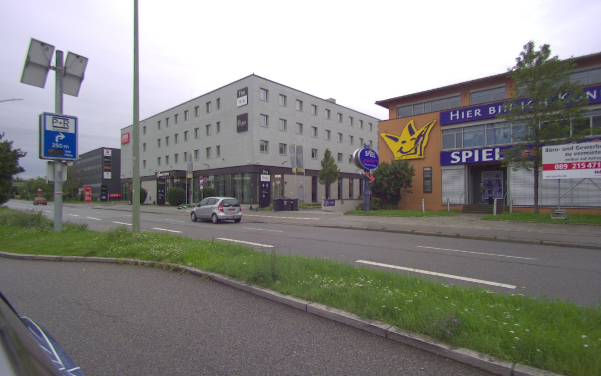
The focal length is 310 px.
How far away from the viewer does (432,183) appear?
25.4 meters

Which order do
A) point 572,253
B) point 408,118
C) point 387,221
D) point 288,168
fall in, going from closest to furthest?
point 572,253 < point 387,221 < point 408,118 < point 288,168

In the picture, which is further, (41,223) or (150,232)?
(41,223)

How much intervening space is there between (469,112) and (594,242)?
16152 millimetres

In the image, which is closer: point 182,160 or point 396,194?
point 396,194

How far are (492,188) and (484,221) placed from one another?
1174 centimetres

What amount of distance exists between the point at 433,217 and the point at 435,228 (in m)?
4.07

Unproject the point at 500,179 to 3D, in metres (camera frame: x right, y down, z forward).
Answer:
(15.75, -0.54, 23.99)

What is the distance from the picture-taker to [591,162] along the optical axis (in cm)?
1352

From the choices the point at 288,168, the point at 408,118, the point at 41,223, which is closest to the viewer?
the point at 41,223

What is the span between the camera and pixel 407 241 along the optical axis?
34.4 feet

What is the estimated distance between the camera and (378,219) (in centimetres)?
1738

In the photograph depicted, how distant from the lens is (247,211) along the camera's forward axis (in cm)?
1842

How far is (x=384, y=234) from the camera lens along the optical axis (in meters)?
12.7

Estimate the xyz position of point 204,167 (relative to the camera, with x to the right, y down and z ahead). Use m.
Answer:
(-12.88, -2.68, 44.11)

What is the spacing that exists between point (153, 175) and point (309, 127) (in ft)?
99.9

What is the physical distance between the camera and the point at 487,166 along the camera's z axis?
24594mm

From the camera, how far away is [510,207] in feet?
71.5

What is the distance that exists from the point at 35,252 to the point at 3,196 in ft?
117

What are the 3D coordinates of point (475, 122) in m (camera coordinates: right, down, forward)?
(13.39, -4.68, 23.33)

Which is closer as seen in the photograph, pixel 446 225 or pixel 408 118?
pixel 446 225

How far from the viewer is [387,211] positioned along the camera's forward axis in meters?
20.4

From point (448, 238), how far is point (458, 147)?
15.5 metres
